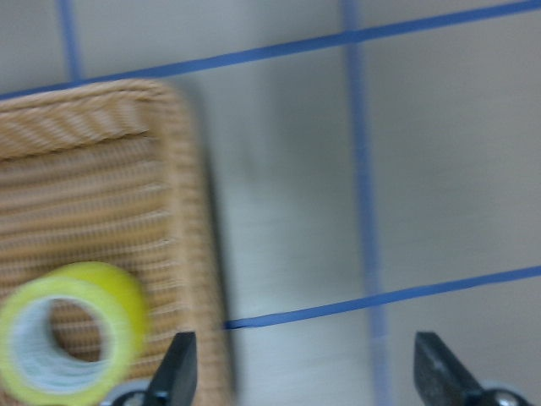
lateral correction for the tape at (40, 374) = left
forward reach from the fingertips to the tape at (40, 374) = 5.4 in
